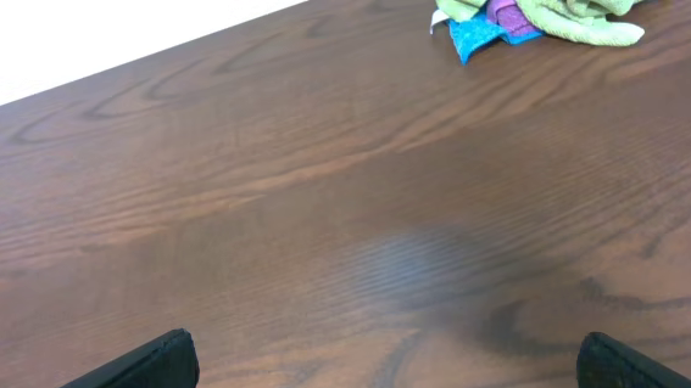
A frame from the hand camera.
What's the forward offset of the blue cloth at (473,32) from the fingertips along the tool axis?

Around 42.1cm to go.

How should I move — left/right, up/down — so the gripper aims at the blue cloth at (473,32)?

I'd say 10.1cm right and 7.7cm up.

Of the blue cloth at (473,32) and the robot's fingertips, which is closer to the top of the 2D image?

The blue cloth at (473,32) is nearer the top of the 2D image than the robot's fingertips.

